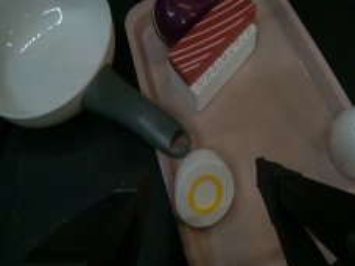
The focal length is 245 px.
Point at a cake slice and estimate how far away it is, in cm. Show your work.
Location: (211, 33)
Opposite edges: (184, 81), (253, 3)
Size in the image = sqrt((253 - 184)^2 + (81 - 3)^2) = 104 px
Physical size: about 7.5 cm
Distance = focal length * physical size / size in the image = 245 * 7.5 / 104 = 17.7 cm
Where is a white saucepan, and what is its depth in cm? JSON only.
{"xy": [55, 46], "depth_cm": 22.6}
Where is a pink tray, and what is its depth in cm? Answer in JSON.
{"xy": [296, 100], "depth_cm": 19.8}
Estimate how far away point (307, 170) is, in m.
0.18
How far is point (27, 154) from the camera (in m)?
0.20
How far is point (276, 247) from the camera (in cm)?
16.2
